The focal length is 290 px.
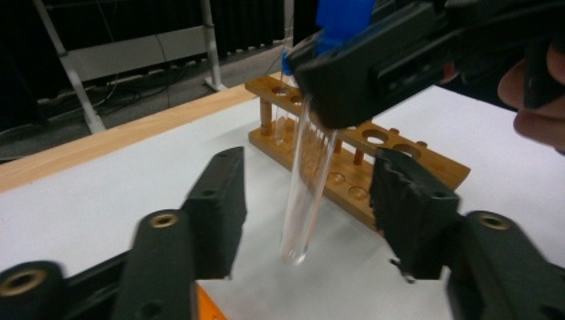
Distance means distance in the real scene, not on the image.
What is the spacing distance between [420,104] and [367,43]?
447 millimetres

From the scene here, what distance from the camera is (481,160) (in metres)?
0.36

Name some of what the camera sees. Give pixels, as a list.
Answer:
- blue-capped glass tube (307,180)

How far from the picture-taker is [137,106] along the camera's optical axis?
69.34 inches

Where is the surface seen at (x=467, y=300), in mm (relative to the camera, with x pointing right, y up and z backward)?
(41, -31, -63)

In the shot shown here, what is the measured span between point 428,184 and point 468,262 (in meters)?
0.02

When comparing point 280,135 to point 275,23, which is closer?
point 280,135

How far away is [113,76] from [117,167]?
74.45 inches

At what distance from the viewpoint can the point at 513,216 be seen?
0.958ft

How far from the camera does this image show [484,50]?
0.08 metres

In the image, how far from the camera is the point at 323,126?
91mm

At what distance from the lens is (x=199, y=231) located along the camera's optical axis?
0.08 m

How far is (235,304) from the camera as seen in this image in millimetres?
223

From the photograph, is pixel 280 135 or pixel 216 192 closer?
pixel 216 192

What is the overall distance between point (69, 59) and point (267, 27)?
1649 mm

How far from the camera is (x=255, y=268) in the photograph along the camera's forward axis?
24.7 centimetres

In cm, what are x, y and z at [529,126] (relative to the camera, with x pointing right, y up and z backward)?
(11.5, 1.6, -13.4)

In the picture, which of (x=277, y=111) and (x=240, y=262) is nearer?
(x=240, y=262)
